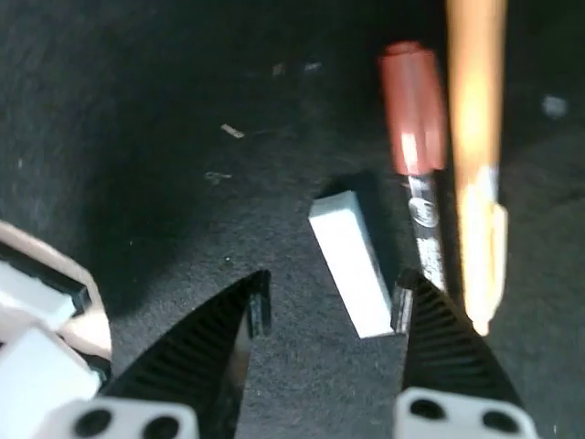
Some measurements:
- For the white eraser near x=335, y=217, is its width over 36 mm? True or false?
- false
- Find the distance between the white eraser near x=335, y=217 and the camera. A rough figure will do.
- Maybe 16 cm.
